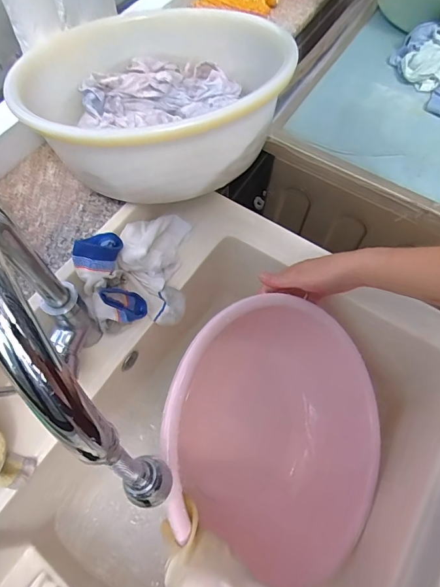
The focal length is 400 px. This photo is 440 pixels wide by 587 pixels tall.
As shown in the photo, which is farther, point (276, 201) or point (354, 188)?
point (276, 201)

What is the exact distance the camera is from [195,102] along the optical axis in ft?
1.971

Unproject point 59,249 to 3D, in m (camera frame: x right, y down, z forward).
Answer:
(-0.215, -0.059, 0.538)

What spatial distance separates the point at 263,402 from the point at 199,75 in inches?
20.43

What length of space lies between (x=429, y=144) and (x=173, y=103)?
0.396 metres

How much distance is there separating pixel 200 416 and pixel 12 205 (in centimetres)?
41.5

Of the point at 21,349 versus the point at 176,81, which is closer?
the point at 21,349

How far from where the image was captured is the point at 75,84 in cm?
62.8

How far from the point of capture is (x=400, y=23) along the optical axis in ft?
2.335

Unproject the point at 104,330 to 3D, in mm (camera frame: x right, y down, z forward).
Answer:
(-150, 48, 523)

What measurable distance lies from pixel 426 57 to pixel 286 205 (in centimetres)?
32.2

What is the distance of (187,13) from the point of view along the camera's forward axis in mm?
593

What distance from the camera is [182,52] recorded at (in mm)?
648

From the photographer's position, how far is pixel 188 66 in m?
0.645

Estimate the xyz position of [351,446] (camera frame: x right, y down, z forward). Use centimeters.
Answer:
(17.6, 20.5, 54.2)

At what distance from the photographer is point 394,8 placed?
69.0 centimetres

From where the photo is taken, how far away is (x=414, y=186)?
0.563m

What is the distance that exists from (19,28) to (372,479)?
0.773 metres

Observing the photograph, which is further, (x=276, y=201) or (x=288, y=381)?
(x=276, y=201)

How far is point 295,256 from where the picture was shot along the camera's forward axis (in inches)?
23.47

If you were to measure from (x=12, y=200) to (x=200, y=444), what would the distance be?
1.475ft

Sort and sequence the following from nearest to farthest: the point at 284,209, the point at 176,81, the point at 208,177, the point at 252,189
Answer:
1. the point at 208,177
2. the point at 176,81
3. the point at 284,209
4. the point at 252,189

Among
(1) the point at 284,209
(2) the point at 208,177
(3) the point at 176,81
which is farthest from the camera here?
(1) the point at 284,209
